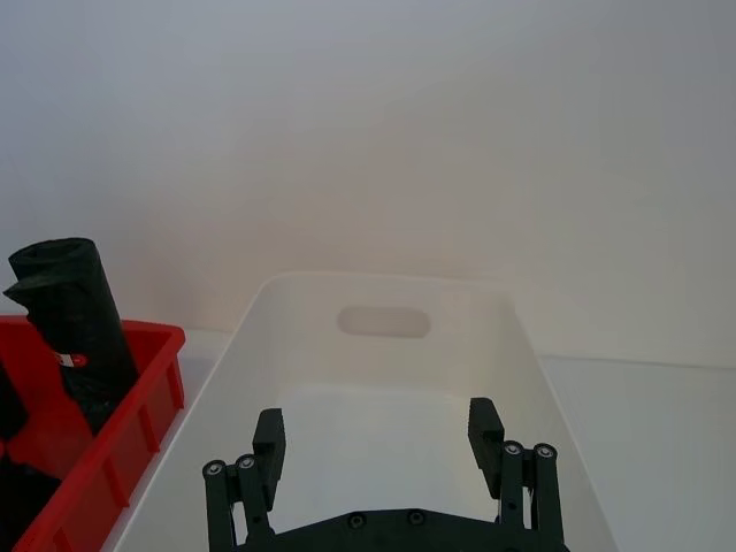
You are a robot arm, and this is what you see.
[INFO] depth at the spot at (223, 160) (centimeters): 40
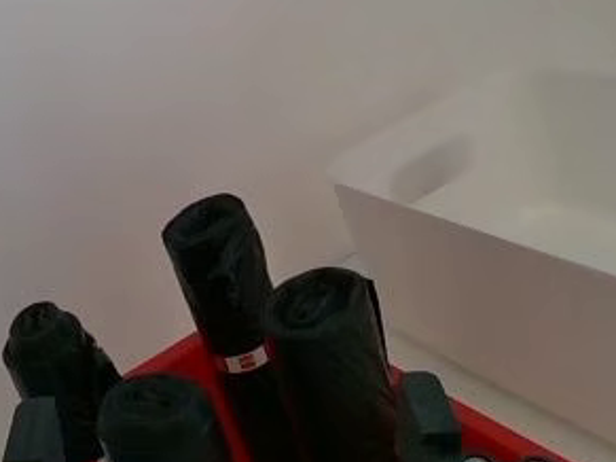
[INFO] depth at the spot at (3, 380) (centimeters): 52
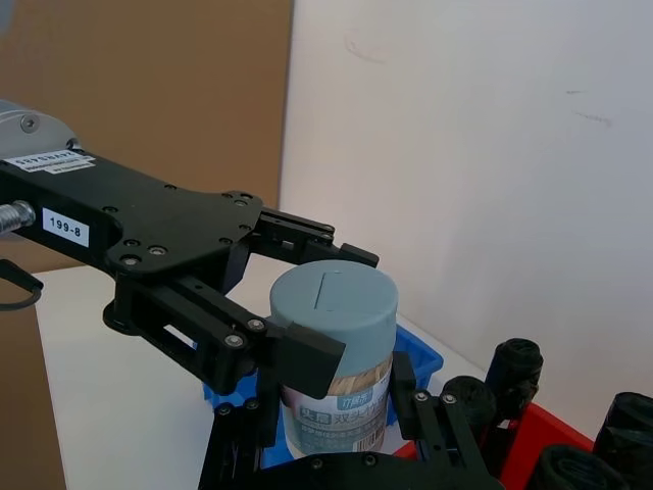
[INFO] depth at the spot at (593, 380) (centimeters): 45
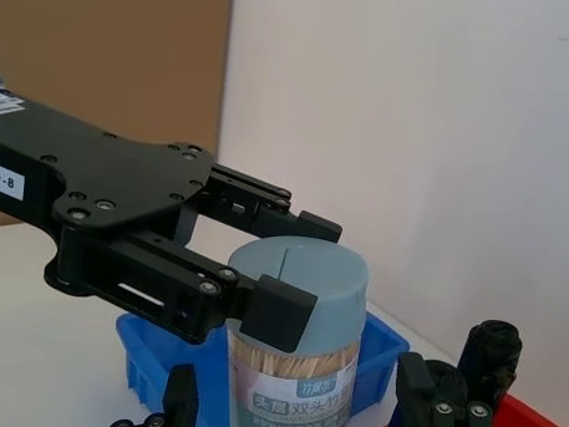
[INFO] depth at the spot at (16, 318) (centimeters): 53
